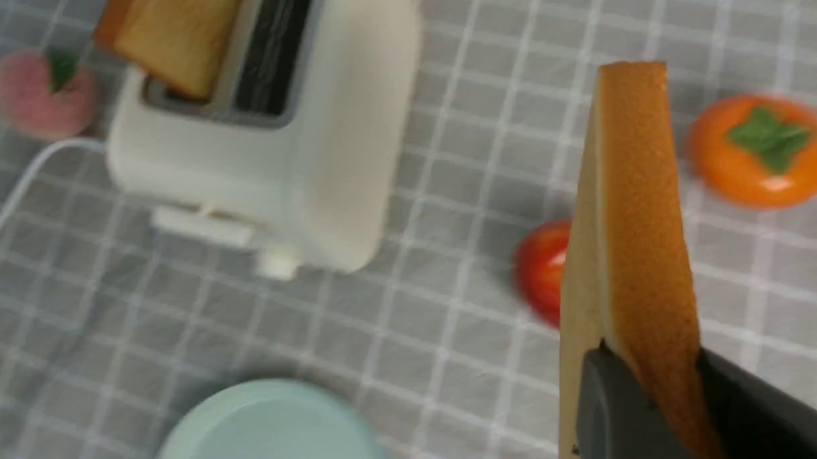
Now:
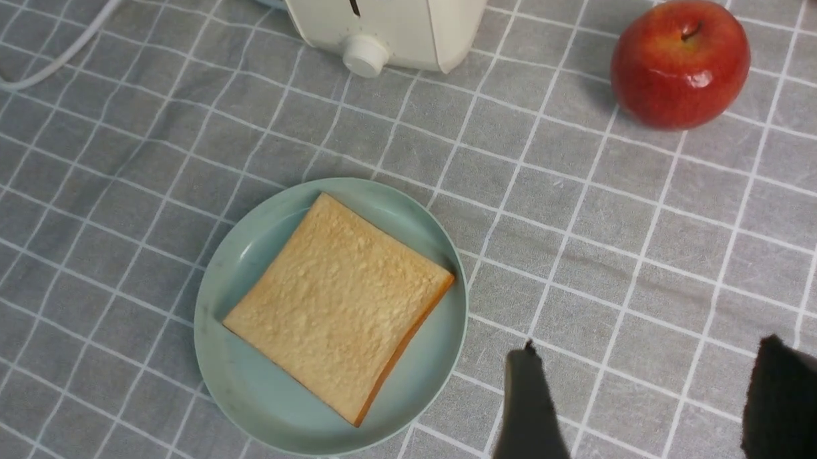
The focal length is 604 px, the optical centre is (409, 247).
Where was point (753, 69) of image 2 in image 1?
hidden
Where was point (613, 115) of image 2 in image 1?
[526, 303]
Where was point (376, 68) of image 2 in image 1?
[287, 276]
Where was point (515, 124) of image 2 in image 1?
[433, 312]
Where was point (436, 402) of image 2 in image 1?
out of view
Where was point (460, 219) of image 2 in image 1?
[386, 415]
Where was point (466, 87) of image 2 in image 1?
[382, 274]
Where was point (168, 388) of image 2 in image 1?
out of view
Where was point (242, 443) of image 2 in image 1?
out of view
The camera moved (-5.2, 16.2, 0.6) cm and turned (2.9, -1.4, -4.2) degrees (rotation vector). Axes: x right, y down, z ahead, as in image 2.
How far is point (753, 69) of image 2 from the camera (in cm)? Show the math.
In image 1: hidden, so can't triangulate
Estimated depth: about 42.6 cm
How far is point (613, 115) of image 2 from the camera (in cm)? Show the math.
In image 1: (526, 303)
Lens distortion: small
Corrected for the turn = (526, 303) rotated by (-2.9, 1.4, 4.2) degrees = (537, 343)
Disparity in y = 343 - 115 = 228 px
Pixels from centre = 343 - 247 = 96 px
Depth = (focal length * move down - pixels from centre * move ahead) / disparity = (604 * 16.2 - 96 * 0.6) / 228 = (9784.8 - 57.6) / 228 = 9727.2 / 228 = 42.7 cm
